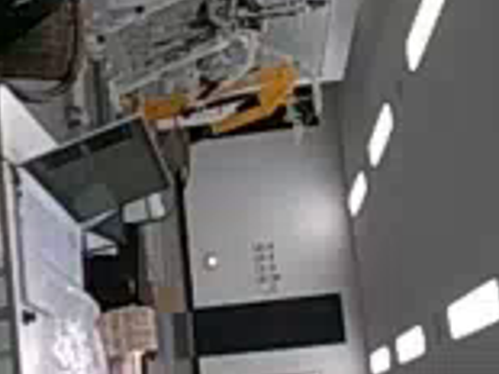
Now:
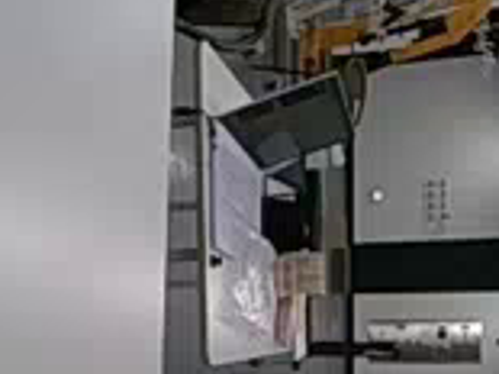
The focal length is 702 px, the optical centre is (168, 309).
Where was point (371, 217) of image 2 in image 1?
[208, 282]
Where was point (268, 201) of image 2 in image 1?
[89, 256]
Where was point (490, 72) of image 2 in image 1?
[302, 141]
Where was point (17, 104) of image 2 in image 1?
out of view
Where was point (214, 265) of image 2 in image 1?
[27, 322]
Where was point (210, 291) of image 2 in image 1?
[25, 351]
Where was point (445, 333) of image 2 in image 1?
out of view
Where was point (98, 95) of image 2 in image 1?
out of view
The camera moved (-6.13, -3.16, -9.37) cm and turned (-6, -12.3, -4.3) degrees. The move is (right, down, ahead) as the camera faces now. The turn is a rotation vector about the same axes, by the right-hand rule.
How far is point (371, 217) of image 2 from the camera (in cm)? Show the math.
Same point in image 1: (208, 282)
Lens distortion: small
With the camera's turn undone = (208, 282) rotated by (6, 12.3, 4.3) degrees = (370, 214)
Shift in y = 214 - 217 = -3 px, too small to triangulate
Estimated depth ≈ 944.8 cm
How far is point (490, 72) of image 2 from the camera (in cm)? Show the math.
Same point in image 1: (302, 141)
Lens distortion: small
With the camera's turn undone = (302, 141) rotated by (6, 12.3, 4.3) degrees = (492, 63)
Shift in y = 63 - 72 = -9 px, too small to triangulate
Estimated depth ≈ 882.2 cm
